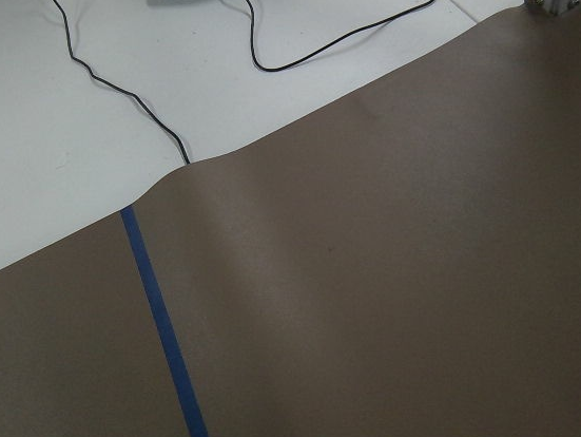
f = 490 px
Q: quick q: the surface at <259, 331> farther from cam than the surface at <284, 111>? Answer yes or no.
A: no
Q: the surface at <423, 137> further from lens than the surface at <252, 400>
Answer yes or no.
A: yes
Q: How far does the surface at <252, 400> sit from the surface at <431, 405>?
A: They're about 10.2 centimetres apart.
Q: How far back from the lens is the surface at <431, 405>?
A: 26.4 centimetres or so.
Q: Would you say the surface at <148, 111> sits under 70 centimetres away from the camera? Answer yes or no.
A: yes
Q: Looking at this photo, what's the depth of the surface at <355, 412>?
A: 27.2 centimetres.
